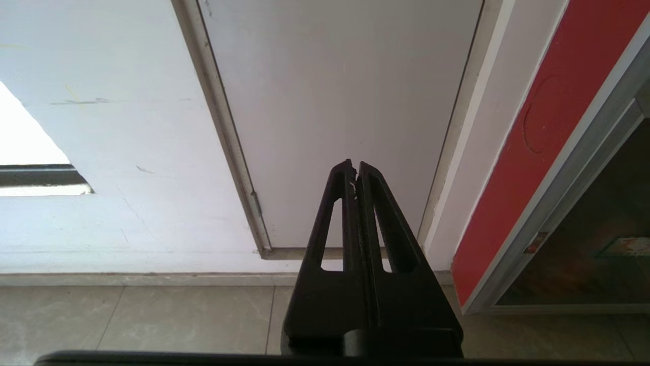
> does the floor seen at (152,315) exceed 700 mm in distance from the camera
Yes.
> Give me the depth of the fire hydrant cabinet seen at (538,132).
630 mm.
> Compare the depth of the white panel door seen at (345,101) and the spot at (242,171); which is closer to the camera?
The white panel door seen at (345,101).
